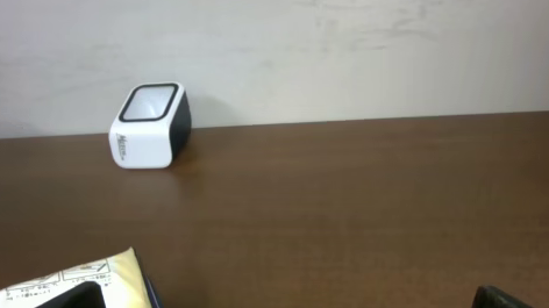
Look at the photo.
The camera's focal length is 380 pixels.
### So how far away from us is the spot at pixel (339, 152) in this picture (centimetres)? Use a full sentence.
From where the picture was taken, the spot at pixel (339, 152) is about 52.9 centimetres away.

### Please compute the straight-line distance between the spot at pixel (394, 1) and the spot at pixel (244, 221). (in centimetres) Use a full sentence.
Taking depth into account, the spot at pixel (394, 1) and the spot at pixel (244, 221) are 37.9 centimetres apart.

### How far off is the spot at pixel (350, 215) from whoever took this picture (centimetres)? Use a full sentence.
The spot at pixel (350, 215) appears at a camera distance of 40.1 centimetres.

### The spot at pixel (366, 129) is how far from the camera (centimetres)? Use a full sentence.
Measured from the camera, the spot at pixel (366, 129) is 59.1 centimetres away.

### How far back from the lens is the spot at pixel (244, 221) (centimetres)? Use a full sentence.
From the lens, the spot at pixel (244, 221) is about 41.2 centimetres away.

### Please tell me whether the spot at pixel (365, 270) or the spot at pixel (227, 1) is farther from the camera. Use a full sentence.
Depth comparison of the spot at pixel (365, 270) and the spot at pixel (227, 1): the farther is the spot at pixel (227, 1).

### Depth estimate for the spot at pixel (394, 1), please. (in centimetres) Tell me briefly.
The spot at pixel (394, 1) sits 54.0 centimetres from the camera.

